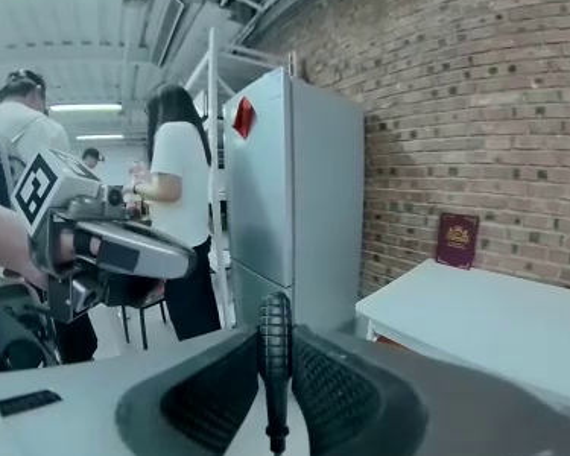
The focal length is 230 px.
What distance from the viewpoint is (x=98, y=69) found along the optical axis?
218.2 cm

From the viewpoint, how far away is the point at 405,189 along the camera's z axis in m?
0.973

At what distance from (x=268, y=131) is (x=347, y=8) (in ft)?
3.212

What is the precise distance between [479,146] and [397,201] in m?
0.424

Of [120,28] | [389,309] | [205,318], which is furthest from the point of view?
[120,28]

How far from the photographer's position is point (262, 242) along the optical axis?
36.68 inches

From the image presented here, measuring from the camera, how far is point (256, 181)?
2.933ft

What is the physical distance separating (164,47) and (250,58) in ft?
4.813

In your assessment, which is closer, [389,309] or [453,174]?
[389,309]

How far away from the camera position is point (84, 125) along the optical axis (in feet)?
9.811

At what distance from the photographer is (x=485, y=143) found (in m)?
0.667

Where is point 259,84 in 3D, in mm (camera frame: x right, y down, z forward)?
(-97, -537, 769)

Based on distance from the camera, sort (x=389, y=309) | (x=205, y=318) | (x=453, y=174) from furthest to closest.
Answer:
1. (x=205, y=318)
2. (x=453, y=174)
3. (x=389, y=309)

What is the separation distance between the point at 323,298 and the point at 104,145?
4.286 meters

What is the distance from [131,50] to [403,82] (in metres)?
2.854

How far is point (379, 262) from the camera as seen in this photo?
1137mm

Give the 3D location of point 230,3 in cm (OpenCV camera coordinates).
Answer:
(-41.5, -168.6, 127.3)

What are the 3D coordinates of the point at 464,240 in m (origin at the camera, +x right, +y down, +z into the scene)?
(0.694, 0.058, 0.766)

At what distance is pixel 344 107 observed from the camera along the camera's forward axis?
89.8 centimetres

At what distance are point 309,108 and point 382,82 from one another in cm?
47.9

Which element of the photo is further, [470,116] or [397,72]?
[397,72]

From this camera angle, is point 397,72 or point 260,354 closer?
point 260,354

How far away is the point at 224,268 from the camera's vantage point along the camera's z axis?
1.222m
